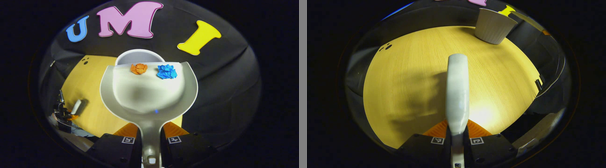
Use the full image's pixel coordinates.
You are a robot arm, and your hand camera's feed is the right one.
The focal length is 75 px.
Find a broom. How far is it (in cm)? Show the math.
Location: (457, 93)
Edge pixels: (445, 110), (469, 110)
Size in the image = 469 - 445 = 24 px
Real size ≈ 3.1 cm
Distance = focal length * real size / size in the image = 75 * 3.1 / 24 = 9.7 cm
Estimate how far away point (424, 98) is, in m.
0.17
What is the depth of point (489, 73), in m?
0.21
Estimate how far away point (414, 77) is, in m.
0.18
